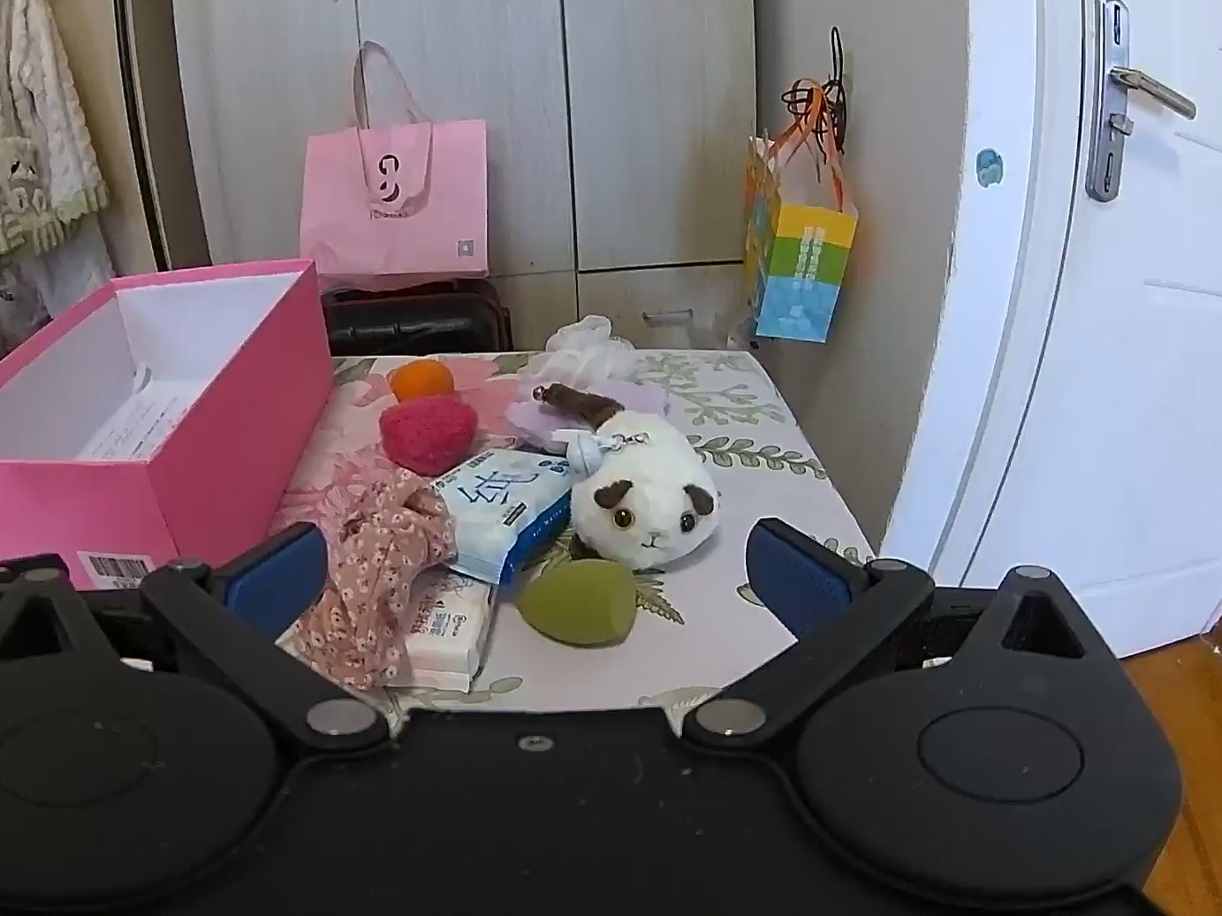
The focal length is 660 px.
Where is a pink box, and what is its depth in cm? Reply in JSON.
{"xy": [94, 479], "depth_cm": 24.3}
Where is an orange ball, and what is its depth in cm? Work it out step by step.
Pixel: (419, 379)
Edge pixels: (389, 384), (451, 374)
Size in pixels = sqrt((451 - 389)**2 + (384 - 374)**2) = 63 px
True size ~ 4.8 cm
Distance = focal length * true size / size in pixels = 660 * 4.8 / 63 = 50.3 cm
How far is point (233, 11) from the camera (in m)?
0.94
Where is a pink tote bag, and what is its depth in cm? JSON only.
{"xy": [394, 200], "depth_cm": 101.4}
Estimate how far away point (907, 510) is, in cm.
67.9
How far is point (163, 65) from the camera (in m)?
1.10
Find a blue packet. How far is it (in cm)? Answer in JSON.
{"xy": [507, 499], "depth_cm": 34.0}
